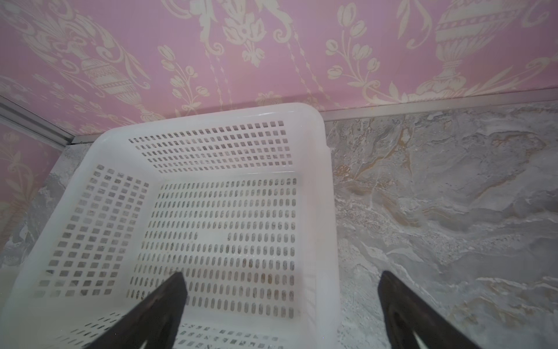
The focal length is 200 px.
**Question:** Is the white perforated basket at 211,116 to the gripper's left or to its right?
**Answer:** Left.

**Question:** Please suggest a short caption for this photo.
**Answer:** Empty white basket by a pink wall

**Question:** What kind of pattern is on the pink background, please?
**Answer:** It has a pale, ornate floral pattern.

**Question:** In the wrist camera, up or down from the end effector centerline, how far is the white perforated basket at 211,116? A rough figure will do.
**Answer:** Up: 3 centimetres.

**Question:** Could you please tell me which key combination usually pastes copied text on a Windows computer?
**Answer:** Ctrl + V

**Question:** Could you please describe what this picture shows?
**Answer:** An empty white plastic basket with many small holes sits on a grey marbled surface beside a pink patterned wall, with two dark gripper fingers at the bottom edge.

